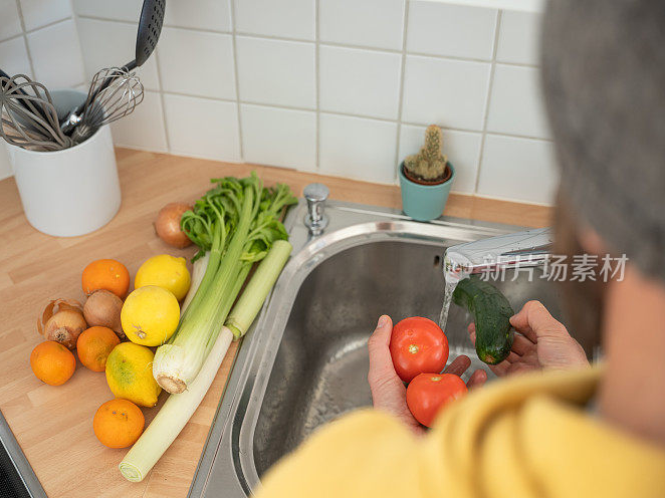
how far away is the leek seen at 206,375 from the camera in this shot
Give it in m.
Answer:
1.21 metres.
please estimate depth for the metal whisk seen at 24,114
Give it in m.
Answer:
1.28 metres.
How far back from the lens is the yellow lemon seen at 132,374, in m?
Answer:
1.18 metres.
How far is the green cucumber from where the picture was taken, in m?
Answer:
1.26 metres.
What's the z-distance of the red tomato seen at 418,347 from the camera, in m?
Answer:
1.24 metres.
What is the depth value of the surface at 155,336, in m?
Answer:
1.21 metres.
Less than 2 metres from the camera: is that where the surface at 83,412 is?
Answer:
Yes.
